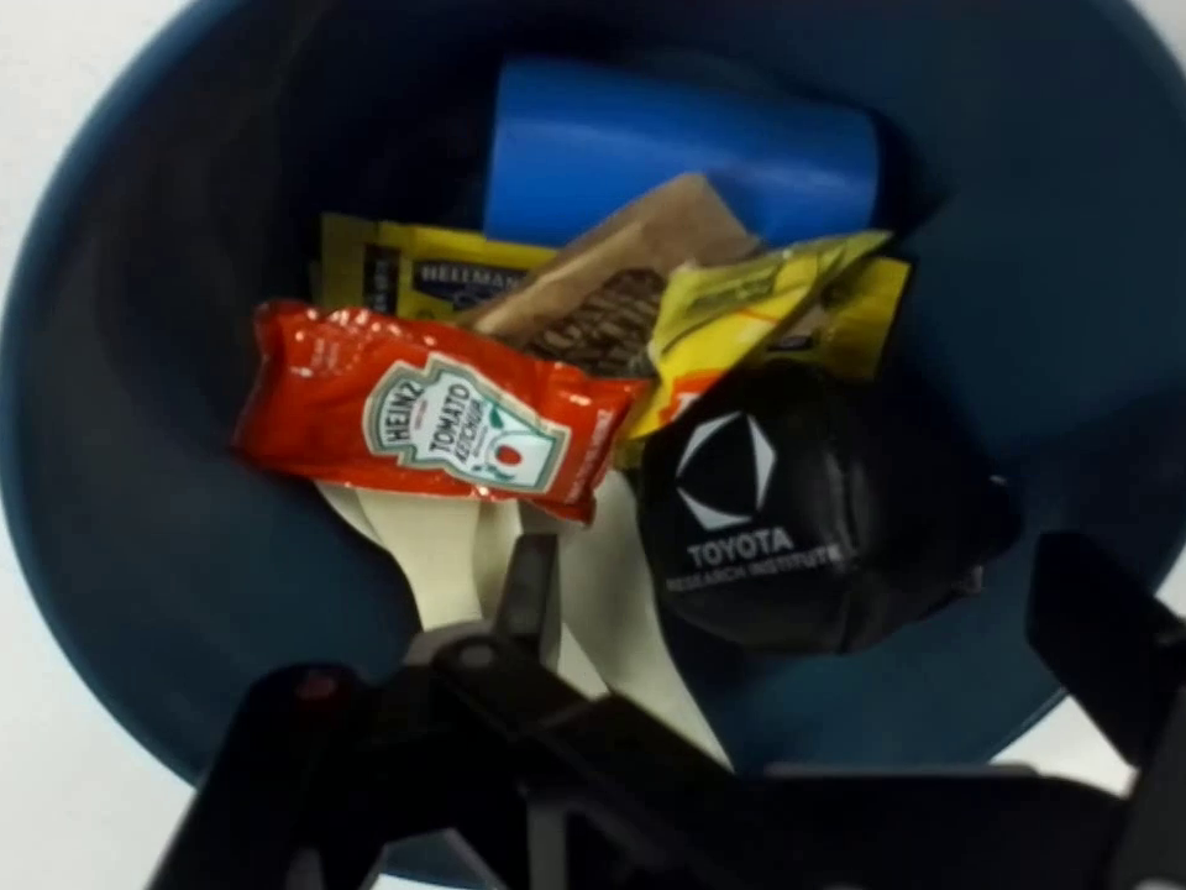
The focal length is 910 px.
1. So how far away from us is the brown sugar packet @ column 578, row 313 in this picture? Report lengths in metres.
0.15 metres
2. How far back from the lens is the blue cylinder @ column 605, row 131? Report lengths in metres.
0.13 metres
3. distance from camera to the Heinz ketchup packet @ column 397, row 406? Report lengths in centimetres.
15 centimetres
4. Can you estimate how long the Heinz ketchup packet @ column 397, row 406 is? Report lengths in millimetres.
56 millimetres
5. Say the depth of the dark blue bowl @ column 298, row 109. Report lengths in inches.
5 inches
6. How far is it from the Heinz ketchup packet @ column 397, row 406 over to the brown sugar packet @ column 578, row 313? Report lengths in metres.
0.03 metres
